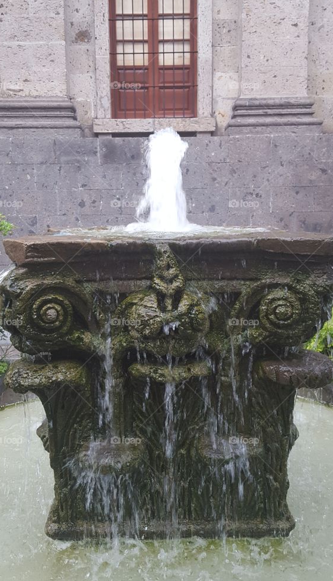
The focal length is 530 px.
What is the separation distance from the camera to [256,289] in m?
2.53

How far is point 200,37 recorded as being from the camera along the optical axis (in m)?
8.60

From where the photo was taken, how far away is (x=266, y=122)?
8.02m

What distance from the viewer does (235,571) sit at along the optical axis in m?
2.46

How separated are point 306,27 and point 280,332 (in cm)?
714

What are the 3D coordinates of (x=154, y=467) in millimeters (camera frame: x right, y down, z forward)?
(-64, 913, 2736)

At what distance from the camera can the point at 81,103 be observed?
28.5 feet

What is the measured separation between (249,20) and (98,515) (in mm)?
7668

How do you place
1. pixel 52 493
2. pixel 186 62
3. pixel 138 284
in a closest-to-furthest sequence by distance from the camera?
pixel 138 284
pixel 52 493
pixel 186 62

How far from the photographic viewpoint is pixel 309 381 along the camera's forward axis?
2470 mm

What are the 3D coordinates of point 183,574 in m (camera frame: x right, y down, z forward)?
(0.08, 1.31, 2.45)

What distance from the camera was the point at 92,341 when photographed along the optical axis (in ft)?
8.30

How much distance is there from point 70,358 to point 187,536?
1.09 m

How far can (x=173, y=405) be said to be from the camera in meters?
2.70

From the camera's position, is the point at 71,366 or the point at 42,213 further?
the point at 42,213

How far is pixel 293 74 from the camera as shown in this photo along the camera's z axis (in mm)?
8133

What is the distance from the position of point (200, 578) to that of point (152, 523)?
0.41 m

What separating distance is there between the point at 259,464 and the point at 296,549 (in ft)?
1.41

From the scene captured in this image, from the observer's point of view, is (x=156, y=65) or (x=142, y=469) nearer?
(x=142, y=469)

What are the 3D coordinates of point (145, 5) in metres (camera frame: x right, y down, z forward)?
(-0.35, -4.72, 8.73)

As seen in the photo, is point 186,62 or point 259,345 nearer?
point 259,345

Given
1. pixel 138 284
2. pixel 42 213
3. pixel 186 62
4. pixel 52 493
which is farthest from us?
pixel 186 62

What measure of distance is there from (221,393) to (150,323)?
0.59m
